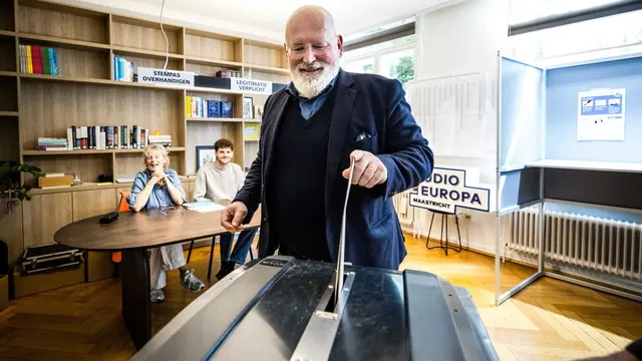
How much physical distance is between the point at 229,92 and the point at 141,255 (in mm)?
2977

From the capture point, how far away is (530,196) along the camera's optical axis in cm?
319

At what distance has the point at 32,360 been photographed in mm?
2160

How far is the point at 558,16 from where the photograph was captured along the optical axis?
336 centimetres

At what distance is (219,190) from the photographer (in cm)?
364

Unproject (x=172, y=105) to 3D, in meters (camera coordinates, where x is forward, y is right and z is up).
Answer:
(4.49, -1.77, 0.89)

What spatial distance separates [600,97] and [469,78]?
1199 mm

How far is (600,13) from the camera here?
3.11 metres

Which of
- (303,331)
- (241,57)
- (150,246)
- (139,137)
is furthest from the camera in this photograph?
(241,57)

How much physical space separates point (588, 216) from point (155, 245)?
11.0 ft

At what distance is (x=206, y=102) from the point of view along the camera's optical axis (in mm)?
4617

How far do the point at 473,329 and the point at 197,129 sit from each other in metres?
4.57

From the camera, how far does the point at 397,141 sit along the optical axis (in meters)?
1.15

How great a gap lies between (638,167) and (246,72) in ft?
13.9

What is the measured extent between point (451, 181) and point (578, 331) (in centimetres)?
168

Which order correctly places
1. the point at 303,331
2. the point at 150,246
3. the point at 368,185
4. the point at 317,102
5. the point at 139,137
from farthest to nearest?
1. the point at 139,137
2. the point at 150,246
3. the point at 317,102
4. the point at 368,185
5. the point at 303,331

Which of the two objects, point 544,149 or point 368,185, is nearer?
point 368,185

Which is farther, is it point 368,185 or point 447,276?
point 447,276

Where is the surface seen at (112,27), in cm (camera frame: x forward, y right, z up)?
(400, -221, 162)

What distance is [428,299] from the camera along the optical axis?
28.4 inches

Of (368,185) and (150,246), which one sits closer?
(368,185)

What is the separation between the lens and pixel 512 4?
12.0ft

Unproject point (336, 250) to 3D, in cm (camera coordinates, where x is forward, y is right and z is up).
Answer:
(107, 4, -20)
